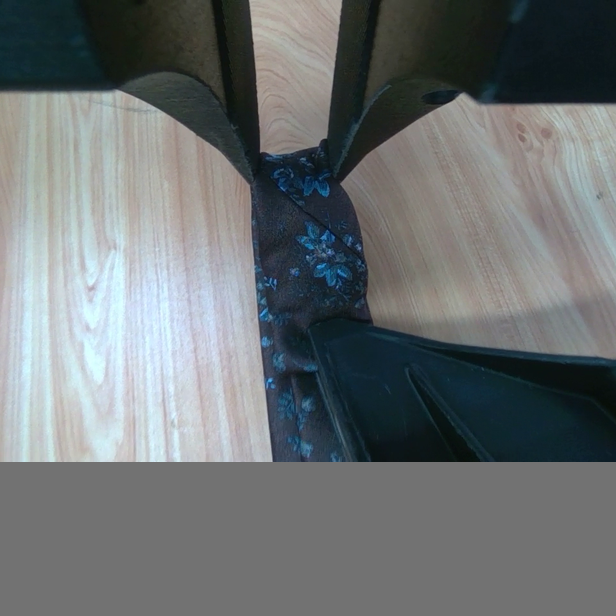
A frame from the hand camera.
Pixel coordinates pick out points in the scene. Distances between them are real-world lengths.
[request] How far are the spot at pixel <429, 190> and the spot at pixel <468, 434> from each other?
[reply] It's about 10.5 cm.
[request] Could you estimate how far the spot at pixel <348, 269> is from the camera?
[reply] It's about 13.8 cm away.
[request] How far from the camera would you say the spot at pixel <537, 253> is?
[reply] 16.5 cm.
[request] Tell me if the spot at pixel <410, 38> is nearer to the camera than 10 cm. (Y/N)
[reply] Y
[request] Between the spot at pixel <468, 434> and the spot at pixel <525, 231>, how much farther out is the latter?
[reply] My estimate is 7.8 cm.
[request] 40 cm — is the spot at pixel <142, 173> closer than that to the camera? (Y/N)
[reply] Y
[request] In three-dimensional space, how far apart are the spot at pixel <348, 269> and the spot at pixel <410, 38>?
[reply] The distance is about 9.5 cm.
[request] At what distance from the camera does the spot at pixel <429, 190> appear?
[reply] Depth: 17.5 cm.
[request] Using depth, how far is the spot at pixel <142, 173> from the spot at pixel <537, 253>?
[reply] 16.5 cm or so.
